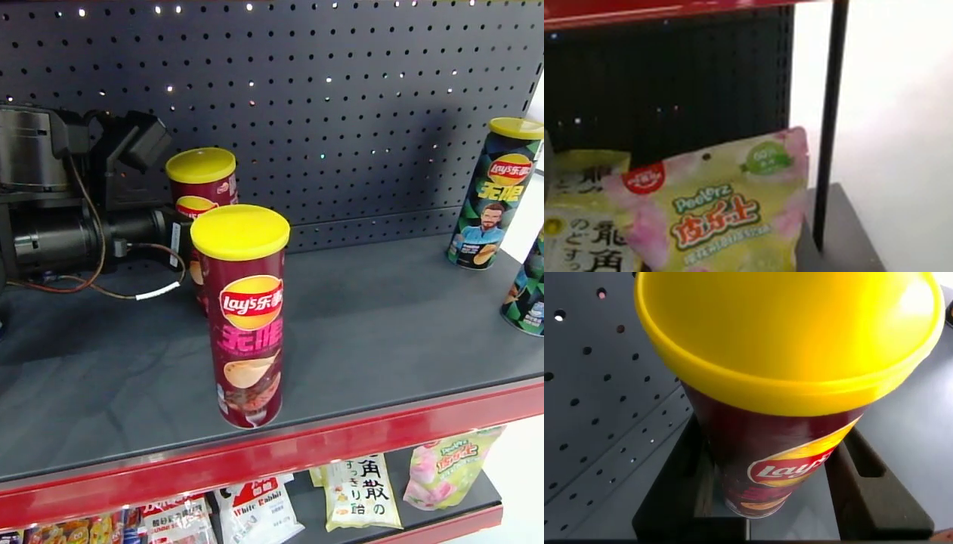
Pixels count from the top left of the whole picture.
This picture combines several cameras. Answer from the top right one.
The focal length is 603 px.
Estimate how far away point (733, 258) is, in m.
0.556
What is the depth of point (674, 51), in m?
0.691
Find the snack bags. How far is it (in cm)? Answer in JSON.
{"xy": [720, 238], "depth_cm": 54.3}
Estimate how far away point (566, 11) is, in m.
0.280
